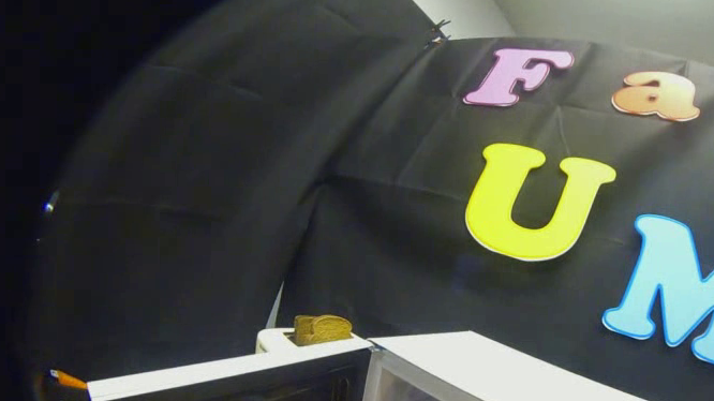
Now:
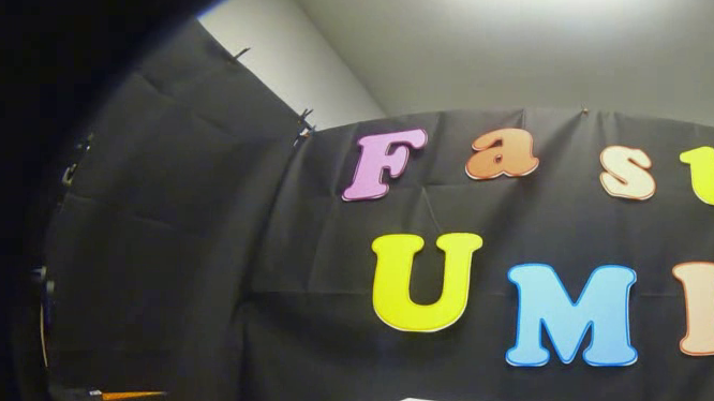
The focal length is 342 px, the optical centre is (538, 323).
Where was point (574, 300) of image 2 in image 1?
[703, 275]
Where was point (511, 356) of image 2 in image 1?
[610, 317]
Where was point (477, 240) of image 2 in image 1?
[609, 173]
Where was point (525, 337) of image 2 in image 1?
[634, 300]
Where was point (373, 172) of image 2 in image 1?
[505, 81]
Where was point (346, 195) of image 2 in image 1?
[469, 99]
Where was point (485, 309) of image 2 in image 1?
[596, 253]
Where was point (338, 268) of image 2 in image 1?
[437, 167]
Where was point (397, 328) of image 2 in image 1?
[485, 246]
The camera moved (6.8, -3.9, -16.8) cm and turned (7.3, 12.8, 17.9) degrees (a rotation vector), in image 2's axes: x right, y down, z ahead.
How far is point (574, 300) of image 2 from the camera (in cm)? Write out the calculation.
Same point in image 1: (703, 275)
Lens distortion: too large to triangulate
Depth by eye ≈ 92.5 cm
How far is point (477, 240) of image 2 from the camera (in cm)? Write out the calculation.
Same point in image 1: (609, 173)
Lens distortion: too large to triangulate
Depth by eye ≈ 95.1 cm
